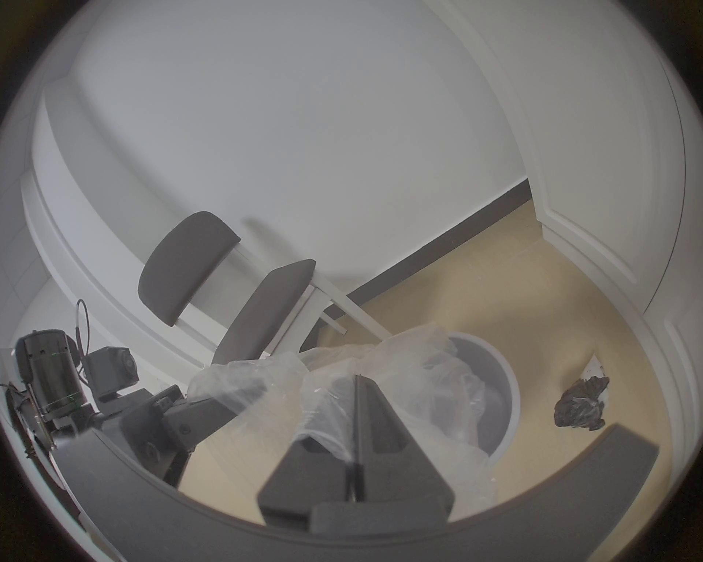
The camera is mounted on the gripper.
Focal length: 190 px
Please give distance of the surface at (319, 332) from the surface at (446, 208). approx. 0.853 metres
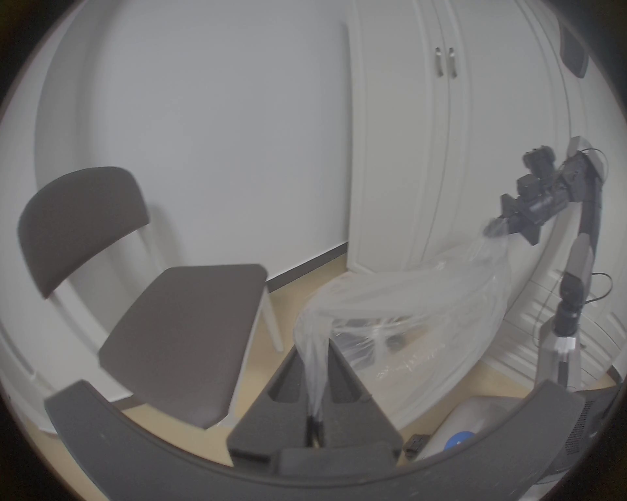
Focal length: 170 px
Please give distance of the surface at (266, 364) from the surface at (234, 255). approx. 0.507 metres
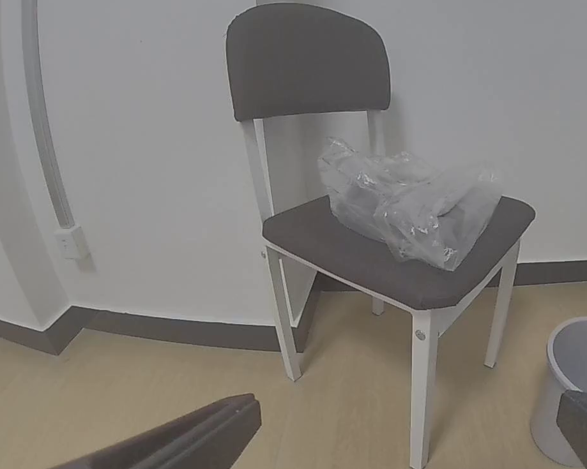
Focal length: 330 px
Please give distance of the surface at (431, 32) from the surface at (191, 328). approx. 1.033 metres
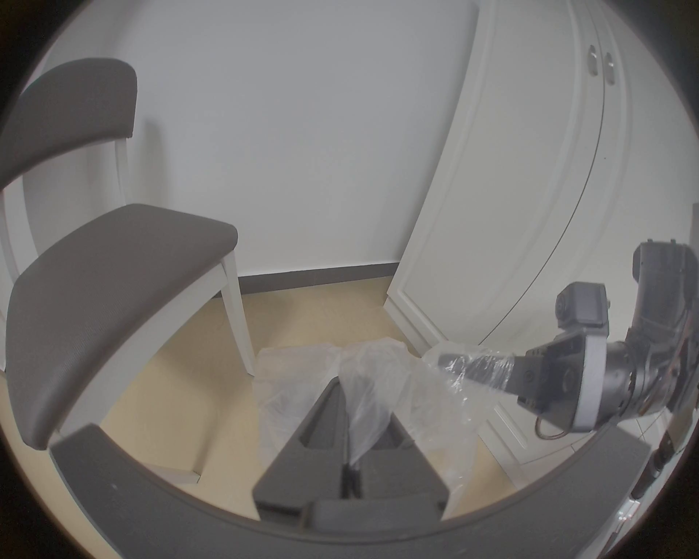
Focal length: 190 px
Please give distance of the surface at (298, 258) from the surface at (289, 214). approx. 0.191 metres
